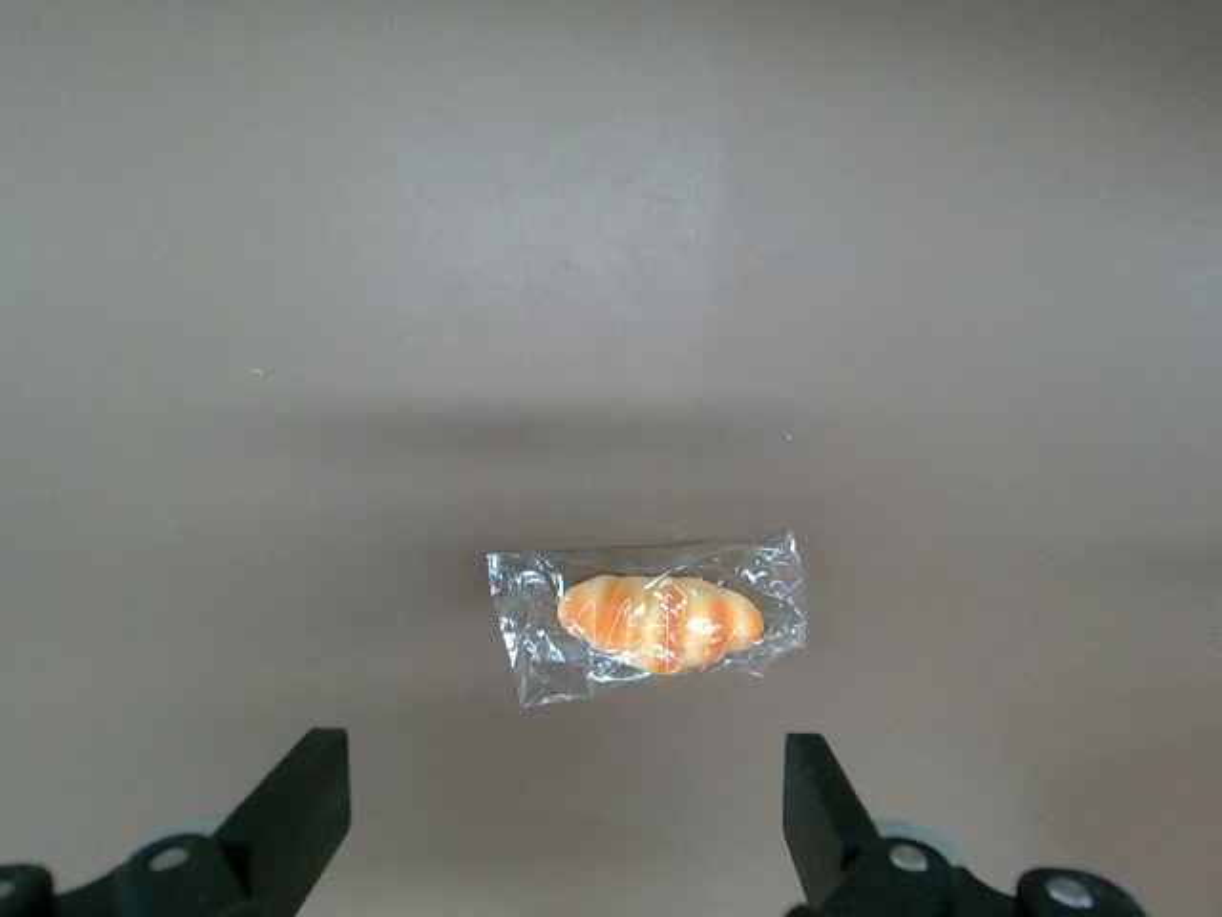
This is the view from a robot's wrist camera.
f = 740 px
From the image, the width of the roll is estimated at 2.5 inches.
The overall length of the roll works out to 5.1 inches.
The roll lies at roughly 18.0 inches from the camera.
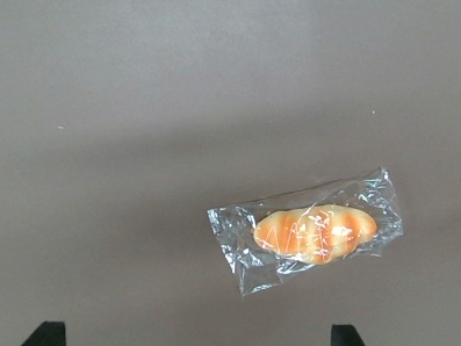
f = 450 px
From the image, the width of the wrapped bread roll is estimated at 2.4 inches.
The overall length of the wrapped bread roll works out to 5.1 inches.
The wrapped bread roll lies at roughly 18.5 inches from the camera.
